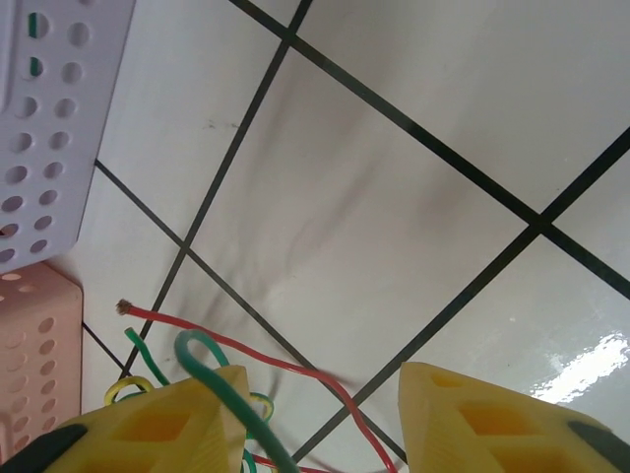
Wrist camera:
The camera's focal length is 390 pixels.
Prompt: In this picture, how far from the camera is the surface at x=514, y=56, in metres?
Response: roughly 0.105 metres

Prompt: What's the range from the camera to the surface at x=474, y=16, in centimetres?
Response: roughly 10.7 centimetres

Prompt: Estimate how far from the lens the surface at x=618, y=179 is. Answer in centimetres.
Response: roughly 10.2 centimetres

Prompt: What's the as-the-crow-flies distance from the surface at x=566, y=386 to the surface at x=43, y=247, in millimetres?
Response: roughly 229 millimetres

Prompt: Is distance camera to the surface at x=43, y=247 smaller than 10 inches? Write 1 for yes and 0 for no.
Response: 1

